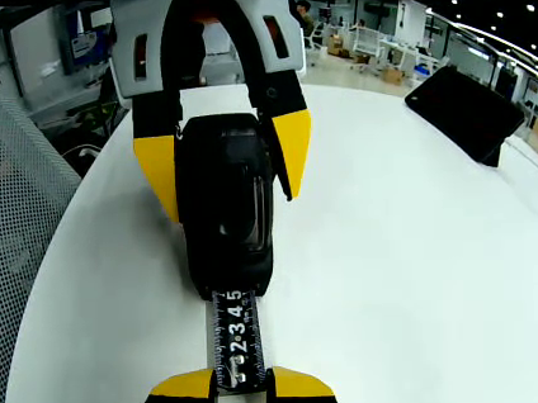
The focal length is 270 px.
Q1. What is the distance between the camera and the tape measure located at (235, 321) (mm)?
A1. approx. 132 mm

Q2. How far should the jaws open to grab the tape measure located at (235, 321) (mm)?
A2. approx. 22 mm

